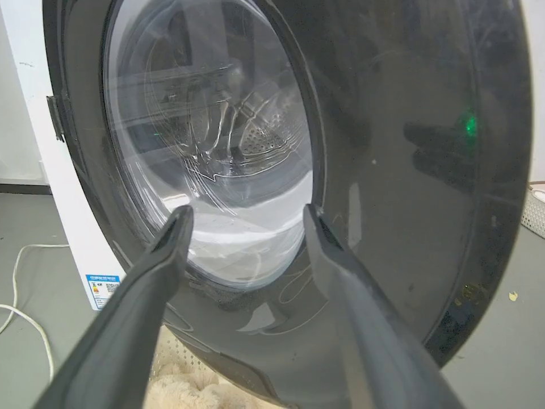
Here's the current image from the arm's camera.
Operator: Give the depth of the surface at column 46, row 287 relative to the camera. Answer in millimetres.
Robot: Looks like 654 millimetres.
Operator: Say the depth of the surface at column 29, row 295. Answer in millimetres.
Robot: 631 millimetres or so.
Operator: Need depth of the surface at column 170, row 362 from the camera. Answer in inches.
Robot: The camera is 19.2 inches from the surface at column 170, row 362.
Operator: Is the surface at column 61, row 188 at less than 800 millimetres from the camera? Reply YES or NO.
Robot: YES.
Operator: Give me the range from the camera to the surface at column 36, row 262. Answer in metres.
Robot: Maybe 0.720 metres.
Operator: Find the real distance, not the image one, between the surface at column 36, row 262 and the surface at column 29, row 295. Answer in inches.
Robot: Looks like 4.9 inches.
